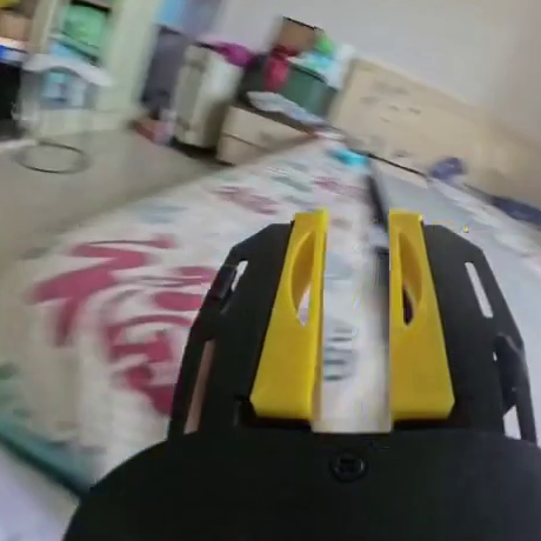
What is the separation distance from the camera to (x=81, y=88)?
2.395m

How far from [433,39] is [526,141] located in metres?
1.414

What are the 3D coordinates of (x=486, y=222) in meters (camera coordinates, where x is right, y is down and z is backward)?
(1.269, -0.249, -1.666)

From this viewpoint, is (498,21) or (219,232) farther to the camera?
(498,21)

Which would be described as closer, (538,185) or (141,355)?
(141,355)

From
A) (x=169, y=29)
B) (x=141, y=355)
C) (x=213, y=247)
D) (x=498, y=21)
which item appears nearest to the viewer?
(x=141, y=355)

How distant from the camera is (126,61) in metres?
2.607

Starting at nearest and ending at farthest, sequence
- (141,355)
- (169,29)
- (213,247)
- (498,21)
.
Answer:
1. (141,355)
2. (213,247)
3. (498,21)
4. (169,29)

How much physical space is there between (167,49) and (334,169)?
8.797ft

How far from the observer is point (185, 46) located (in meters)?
2.888

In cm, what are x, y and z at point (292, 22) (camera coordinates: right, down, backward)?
(8.7, -224.8, -250.9)

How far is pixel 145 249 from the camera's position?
468mm

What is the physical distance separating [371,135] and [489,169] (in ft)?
4.110

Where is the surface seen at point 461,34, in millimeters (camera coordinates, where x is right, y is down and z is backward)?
(1708, -2193, -2203)

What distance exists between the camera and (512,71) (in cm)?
219.6

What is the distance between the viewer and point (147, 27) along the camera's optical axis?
2545 millimetres

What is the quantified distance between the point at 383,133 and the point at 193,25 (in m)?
2.272

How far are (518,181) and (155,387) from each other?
3.548 m

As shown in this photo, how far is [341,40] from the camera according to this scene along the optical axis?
2.541 meters

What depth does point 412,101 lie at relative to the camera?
258.6 cm

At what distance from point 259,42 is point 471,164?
2.411 metres

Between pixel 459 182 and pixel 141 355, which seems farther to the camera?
pixel 459 182

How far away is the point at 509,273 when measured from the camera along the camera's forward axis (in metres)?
0.929
